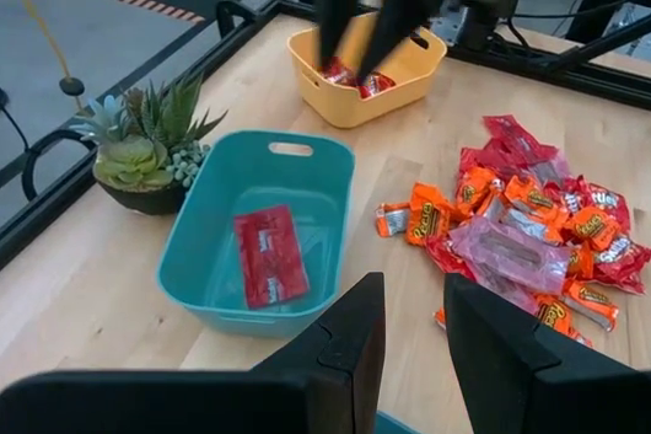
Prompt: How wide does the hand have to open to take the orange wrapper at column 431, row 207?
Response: about 44 mm

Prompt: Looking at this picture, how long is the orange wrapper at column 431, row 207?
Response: about 65 mm

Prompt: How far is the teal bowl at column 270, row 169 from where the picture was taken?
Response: about 451 mm

